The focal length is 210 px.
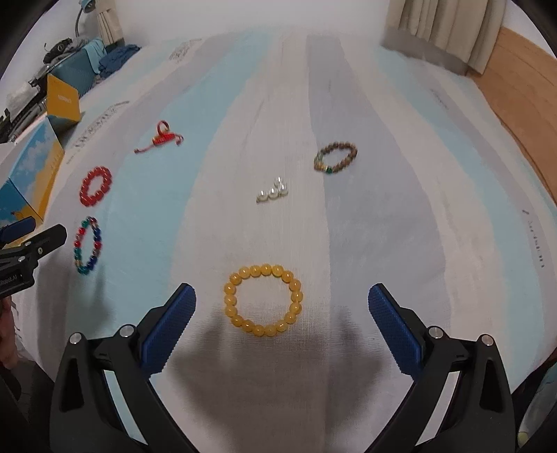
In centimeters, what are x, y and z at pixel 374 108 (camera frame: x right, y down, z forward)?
(19.0, -25.0, 37.4)

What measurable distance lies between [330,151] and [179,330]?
0.870 feet

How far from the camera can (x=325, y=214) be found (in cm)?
22.0

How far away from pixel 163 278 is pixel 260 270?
9.4 centimetres

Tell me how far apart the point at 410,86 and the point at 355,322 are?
753 millimetres

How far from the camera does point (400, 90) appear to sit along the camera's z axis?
473 millimetres

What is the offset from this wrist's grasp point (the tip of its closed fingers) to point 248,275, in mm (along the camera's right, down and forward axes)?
(-33, 6, 53)

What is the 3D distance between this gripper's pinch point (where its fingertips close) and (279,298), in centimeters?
5.3

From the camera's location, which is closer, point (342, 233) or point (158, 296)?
point (158, 296)

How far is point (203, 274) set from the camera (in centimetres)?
18.1

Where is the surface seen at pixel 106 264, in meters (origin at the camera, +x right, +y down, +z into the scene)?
(-0.197, 0.042, 0.175)

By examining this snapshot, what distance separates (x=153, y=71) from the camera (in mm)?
522

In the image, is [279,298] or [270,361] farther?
[279,298]

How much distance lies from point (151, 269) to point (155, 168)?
0.146 metres

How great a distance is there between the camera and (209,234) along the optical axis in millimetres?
201

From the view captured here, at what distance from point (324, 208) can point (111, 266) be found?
0.801 ft

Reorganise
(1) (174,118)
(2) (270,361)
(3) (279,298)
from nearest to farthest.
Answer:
1. (2) (270,361)
2. (3) (279,298)
3. (1) (174,118)

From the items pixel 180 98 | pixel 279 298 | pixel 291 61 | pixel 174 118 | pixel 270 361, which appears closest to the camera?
pixel 270 361

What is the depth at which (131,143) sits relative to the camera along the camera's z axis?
0.922 ft

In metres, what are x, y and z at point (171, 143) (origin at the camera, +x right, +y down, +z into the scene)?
(-0.170, -0.127, 0.275)

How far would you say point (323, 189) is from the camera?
237mm

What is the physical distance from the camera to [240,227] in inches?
8.15

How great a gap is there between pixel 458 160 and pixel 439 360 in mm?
437

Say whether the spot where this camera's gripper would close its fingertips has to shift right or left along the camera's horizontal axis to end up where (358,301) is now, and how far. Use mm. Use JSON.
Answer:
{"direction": "right", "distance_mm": 65}

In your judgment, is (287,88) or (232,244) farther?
(287,88)

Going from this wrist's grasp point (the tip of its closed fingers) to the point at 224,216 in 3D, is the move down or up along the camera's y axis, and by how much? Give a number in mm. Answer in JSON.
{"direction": "up", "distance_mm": 47}

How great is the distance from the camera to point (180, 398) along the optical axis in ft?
0.401
